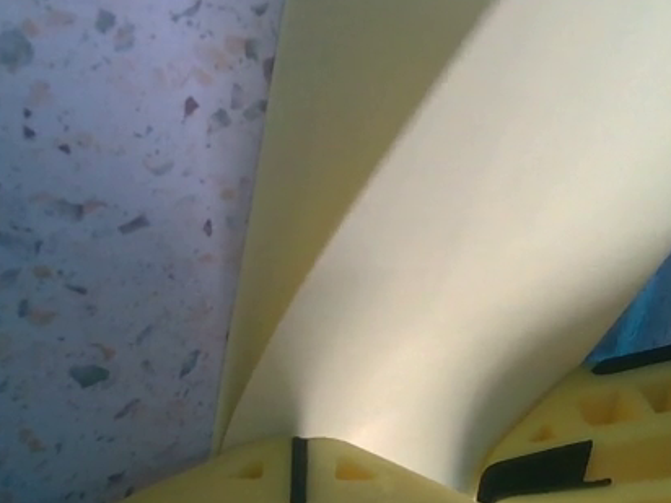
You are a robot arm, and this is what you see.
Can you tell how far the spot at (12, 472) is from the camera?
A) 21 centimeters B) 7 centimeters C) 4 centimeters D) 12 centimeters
B
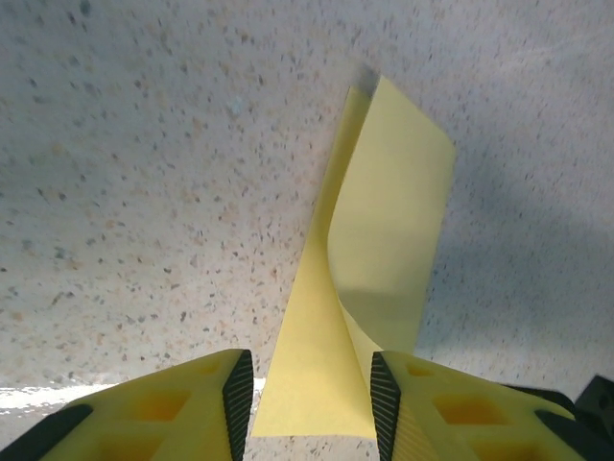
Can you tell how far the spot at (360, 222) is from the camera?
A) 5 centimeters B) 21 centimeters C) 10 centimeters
B
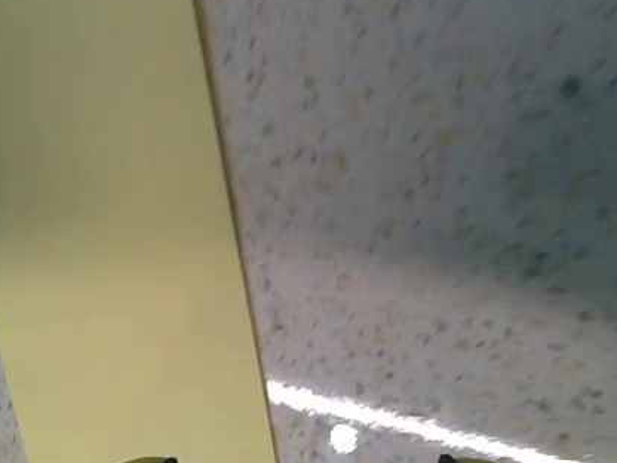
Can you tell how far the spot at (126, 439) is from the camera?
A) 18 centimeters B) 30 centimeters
A
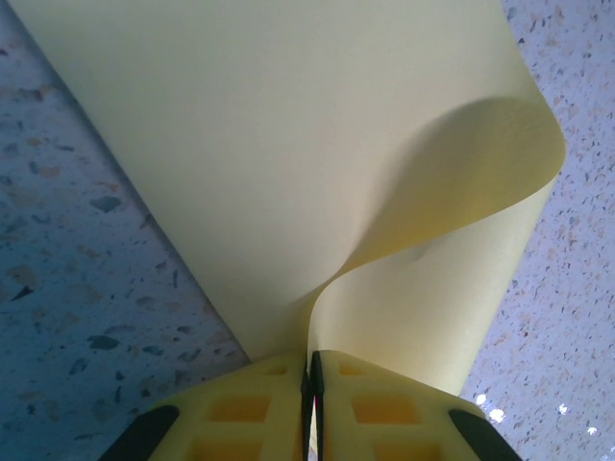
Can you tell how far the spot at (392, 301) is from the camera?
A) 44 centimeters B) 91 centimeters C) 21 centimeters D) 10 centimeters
D
